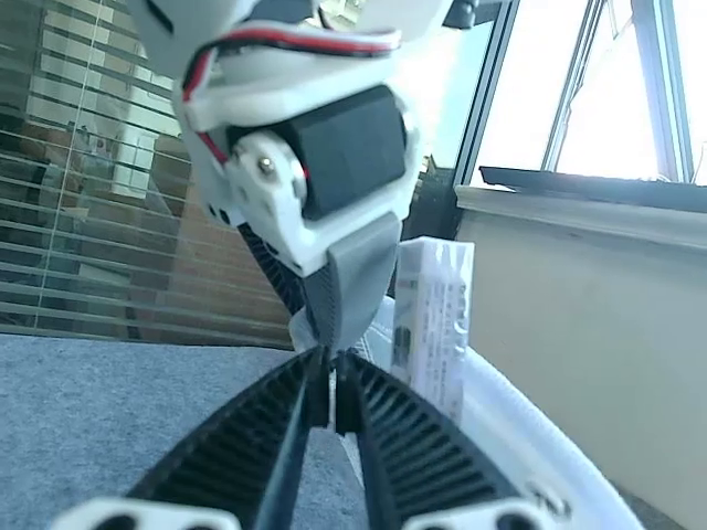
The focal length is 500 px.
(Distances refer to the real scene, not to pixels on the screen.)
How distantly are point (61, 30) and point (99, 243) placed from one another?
23.0 centimetres

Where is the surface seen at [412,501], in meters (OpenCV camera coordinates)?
(0.007, 0.038, 0.081)

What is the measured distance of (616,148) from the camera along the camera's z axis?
87.1 centimetres

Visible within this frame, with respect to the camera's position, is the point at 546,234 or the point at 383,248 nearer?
the point at 383,248

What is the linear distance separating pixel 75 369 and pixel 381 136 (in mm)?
443

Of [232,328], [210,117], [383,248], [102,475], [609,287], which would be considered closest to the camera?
[210,117]

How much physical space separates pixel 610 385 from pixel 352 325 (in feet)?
1.506

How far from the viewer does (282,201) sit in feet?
0.352

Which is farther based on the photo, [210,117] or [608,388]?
[608,388]

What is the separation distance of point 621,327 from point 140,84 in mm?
588

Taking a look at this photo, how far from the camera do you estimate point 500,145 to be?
736 millimetres

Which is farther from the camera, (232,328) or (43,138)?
(232,328)

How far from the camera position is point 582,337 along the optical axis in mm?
547

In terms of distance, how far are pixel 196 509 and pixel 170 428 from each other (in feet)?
1.138

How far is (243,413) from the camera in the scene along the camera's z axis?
100 mm

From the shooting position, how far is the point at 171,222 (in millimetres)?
611

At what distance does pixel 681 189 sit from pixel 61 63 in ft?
2.059

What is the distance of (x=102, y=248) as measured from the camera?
0.580 m

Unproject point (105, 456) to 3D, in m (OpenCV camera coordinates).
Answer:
(-0.174, 0.127, 0.332)

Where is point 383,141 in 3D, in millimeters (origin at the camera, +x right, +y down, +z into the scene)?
(4, -29, 117)

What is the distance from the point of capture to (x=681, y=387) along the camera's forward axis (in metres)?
0.458

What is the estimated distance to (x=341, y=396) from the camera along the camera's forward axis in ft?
0.381

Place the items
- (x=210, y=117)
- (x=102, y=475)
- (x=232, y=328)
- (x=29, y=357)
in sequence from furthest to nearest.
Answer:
(x=232, y=328)
(x=29, y=357)
(x=102, y=475)
(x=210, y=117)
